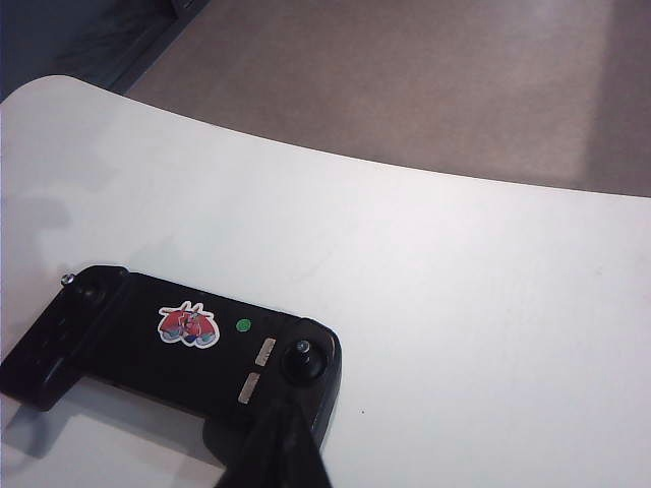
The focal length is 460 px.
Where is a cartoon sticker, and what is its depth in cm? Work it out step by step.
Pixel: (186, 324)
Endpoints: (161, 319), (218, 328)
Apparent size = √((218 − 161)² + (328 − 319)²) = 58 px
Physical size ≈ 4.2 cm
Depth = focal length × physical size ÷ apparent size = 460 × 4.2 ÷ 58 = 33.3 cm
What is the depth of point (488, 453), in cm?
28.7
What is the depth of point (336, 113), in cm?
152.8
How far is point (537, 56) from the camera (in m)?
1.56
